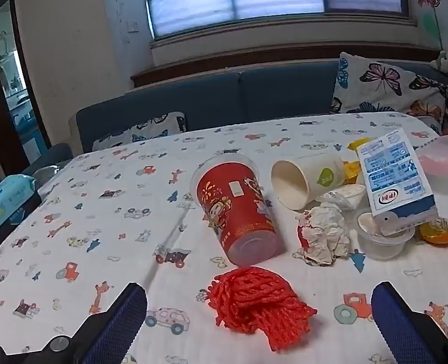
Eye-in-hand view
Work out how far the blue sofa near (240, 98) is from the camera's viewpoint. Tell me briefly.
Roughly 138.5 centimetres from the viewpoint.
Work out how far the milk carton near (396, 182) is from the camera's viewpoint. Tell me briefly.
Roughly 23.5 centimetres from the viewpoint.
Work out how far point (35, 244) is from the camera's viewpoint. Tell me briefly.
Roughly 42.2 centimetres from the viewpoint.
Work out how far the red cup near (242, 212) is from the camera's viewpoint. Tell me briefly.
Roughly 27.8 centimetres from the viewpoint.
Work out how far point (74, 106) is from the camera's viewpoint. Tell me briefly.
Roughly 170.2 centimetres from the viewpoint.
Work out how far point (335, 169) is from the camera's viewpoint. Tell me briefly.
Roughly 34.8 centimetres from the viewpoint.
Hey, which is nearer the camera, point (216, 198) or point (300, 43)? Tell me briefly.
Closer: point (216, 198)
